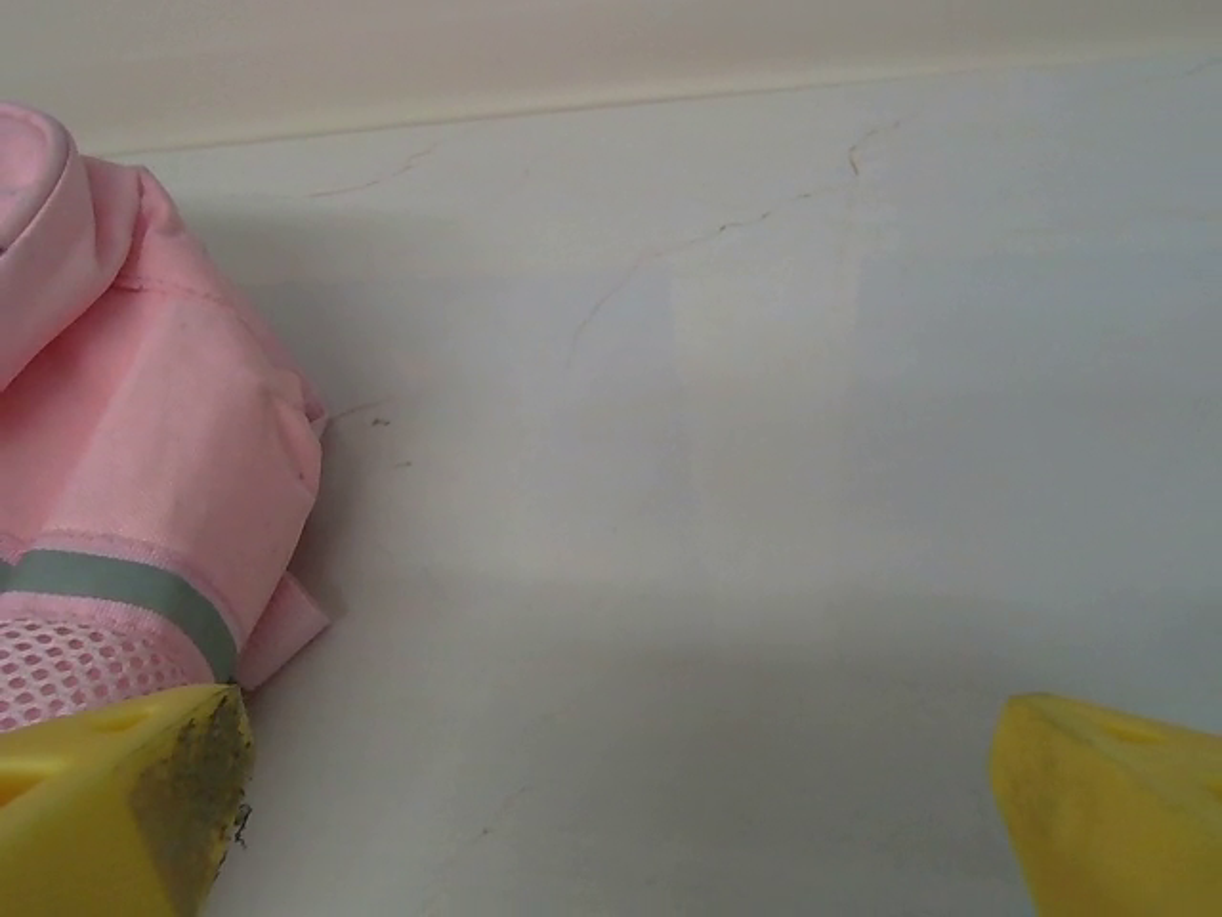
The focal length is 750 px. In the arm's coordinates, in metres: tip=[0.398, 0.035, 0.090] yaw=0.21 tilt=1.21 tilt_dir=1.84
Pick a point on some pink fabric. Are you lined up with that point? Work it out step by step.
Pink fabric: pixel (159, 419)
Where the gripper would land, going straight down: (673, 881)
Error right in the picture ≈ -0.106 m
Error up in the picture ≈ 0.080 m
Picture right, in the arm's axes = (cos(yaw), sin(yaw)) = (cos(0.21), sin(0.21)) = (0.978, 0.208)
Picture up, in the arm's axes = (-sin(yaw), cos(yaw)) = (-0.208, 0.978)
Move = error right × picture right + error up × picture up = -0.106 × (0.978, 0.208) + 0.080 × (-0.208, 0.978) = (-0.120, 0.056) m
Target = tip + move = (0.398, 0.035) + (-0.120, 0.056) = (0.278, 0.091) m
Length of the move = √((-0.120)² + 0.056²) = 0.132 m
Lined up (within 0.02 m)? 0.132 ≥ 0.02, so no
